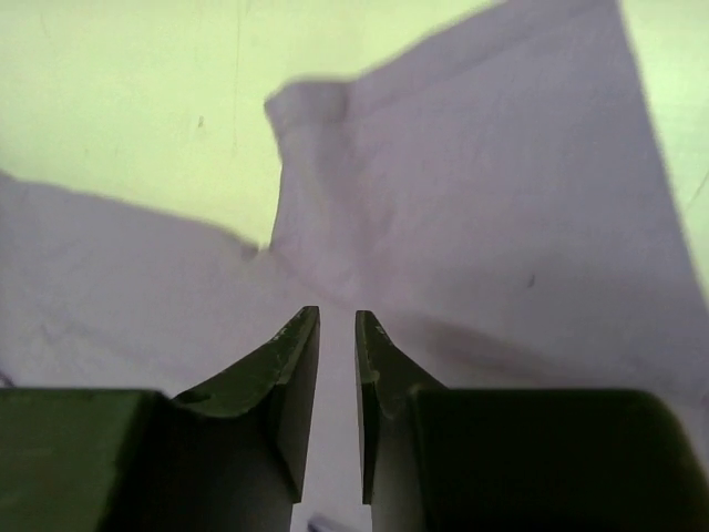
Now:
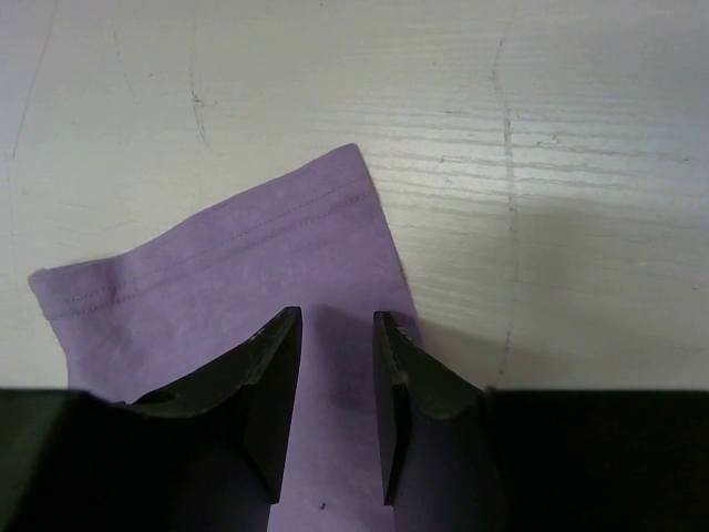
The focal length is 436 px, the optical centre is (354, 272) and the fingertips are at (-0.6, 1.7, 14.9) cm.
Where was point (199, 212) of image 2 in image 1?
[432, 33]
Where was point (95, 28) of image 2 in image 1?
out of view
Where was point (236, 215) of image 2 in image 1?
[472, 31]
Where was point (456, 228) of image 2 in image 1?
out of view
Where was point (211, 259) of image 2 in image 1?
[442, 72]
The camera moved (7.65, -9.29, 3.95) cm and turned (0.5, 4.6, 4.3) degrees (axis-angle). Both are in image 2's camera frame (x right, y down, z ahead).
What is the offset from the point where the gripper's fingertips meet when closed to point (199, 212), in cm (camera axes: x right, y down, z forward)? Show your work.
Same point in image 1: (432, 33)
Lens distortion: small
With the camera's turn undone = (432, 33) rotated by (-0.5, -4.6, -4.3) degrees = (378, 36)
Shift in x = 378 - 199 = 179 px
Pixels from centre = 378 - 354 = 24 px
Depth = (focal length * move right - pixels from centre * move ahead) / shift = (436 * 7.65 - 24 * 3.95) / 179 = (3335.4 - 94.8) / 179 = 3240.6 / 179 = 18.1 cm
Right of the camera = (x - centre x) * depth / focal length = (199 - 354) * 18.1 / 436 = -6.4 cm
Down from the camera = (y - centre y) * depth / focal length = (212 - 272) * 18.1 / 436 = -2.5 cm
Offset = (right, down, depth) - fingertips = (-6.4, -2.5, 18.1) - (-0.6, 1.7, 14.9) = (-5.8, -4.2, 3.2) cm
Between the fingers? no
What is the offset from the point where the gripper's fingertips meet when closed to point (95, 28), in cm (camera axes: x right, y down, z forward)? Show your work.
Same point in image 1: out of view, so can't triangulate
Depth ≈ 18.4 cm
Right of the camera ≈ -11.1 cm
Down from the camera ≈ -10.5 cm
Offset = (right, down, depth) - fingertips = (-11.1, -10.5, 18.4) - (-0.6, 1.7, 14.9) = (-10.5, -12.2, 3.5) cm
Between the fingers? no
